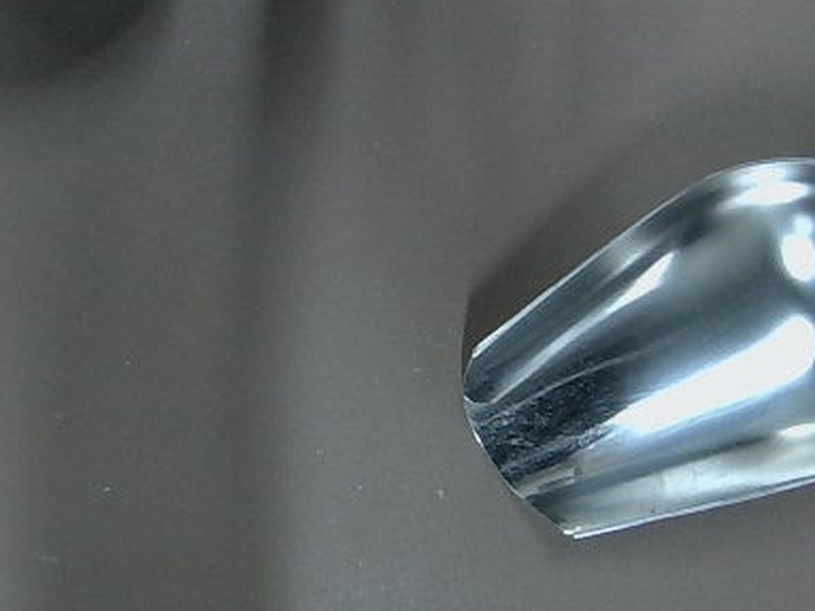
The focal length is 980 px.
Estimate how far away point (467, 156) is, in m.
0.33
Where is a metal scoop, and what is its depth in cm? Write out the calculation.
Location: (764, 335)
Edges: (704, 181), (791, 486)
Apparent size = √((791 - 704)² + (486 - 181)²) = 317 px
Real size ≈ 9.8 cm
Depth = focal length × real size / apparent size = 980 × 9.8 / 317 = 30.3 cm
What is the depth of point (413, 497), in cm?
33.2
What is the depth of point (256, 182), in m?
0.33
